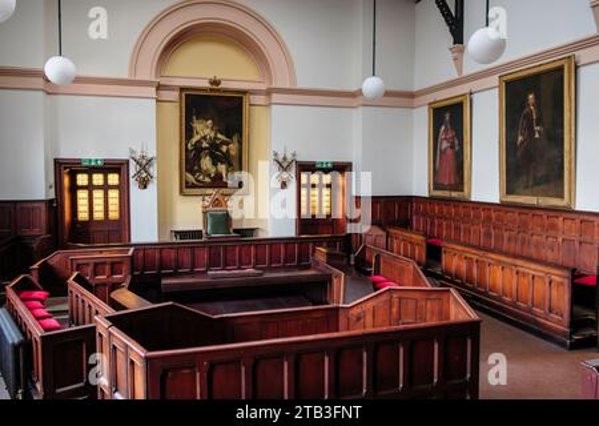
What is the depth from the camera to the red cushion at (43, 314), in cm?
539.5
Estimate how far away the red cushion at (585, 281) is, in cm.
674.4
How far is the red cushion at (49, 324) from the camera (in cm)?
500.4
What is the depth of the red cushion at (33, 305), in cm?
569.7
